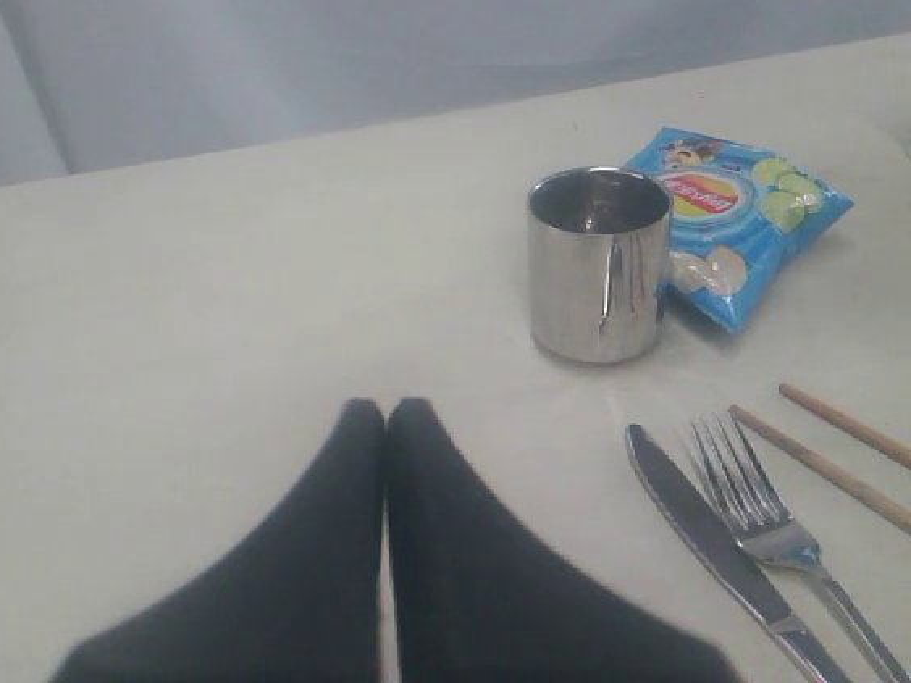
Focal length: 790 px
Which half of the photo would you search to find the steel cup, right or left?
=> Right.
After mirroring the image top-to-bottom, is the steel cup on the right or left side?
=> Right.
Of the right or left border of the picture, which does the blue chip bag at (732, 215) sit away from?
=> Left.
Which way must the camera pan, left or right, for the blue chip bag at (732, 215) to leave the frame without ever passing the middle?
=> Left.
